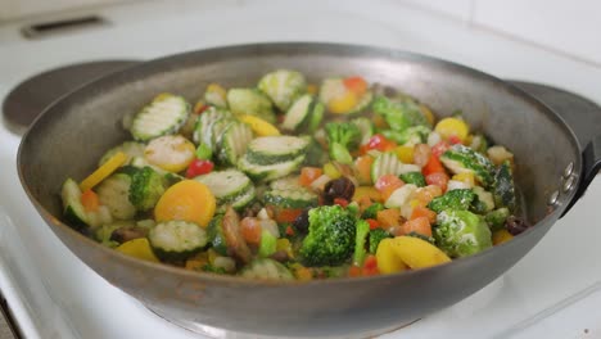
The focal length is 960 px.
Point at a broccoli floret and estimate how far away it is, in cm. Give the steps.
Position in the image: (329, 236)
Edge pixels: (317, 265), (340, 207)
Size in the image = sqrt((340 - 317)^2 + (265 - 207)^2) = 62 px
Real size: about 3.2 cm
Depth = focal length * real size / size in the image = 960 * 3.2 / 62 = 49.5 cm
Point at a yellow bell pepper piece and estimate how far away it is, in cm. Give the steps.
Position in the image: (407, 254)
Edge pixels: (376, 254), (446, 254)
Size in the image = 446 - 376 = 70 px
Real size: about 3.4 cm
Depth = focal length * real size / size in the image = 960 * 3.4 / 70 = 46.6 cm
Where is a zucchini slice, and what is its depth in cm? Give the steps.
Position in the image: (269, 168)
Edge pixels: (240, 170), (299, 167)
Size in the image = sqrt((299 - 240)^2 + (170 - 167)^2) = 59 px
Real size: about 3.4 cm
Depth = focal length * real size / size in the image = 960 * 3.4 / 59 = 55.3 cm
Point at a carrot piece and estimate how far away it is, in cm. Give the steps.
Position in the image: (186, 203)
Edge pixels: (154, 207), (215, 202)
Size in the image = sqrt((215 - 154)^2 + (207 - 202)^2) = 61 px
Real size: about 3.3 cm
Depth = focal length * real size / size in the image = 960 * 3.3 / 61 = 51.9 cm
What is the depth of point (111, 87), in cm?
58.1
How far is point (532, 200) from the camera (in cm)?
53.7
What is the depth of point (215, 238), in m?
0.500
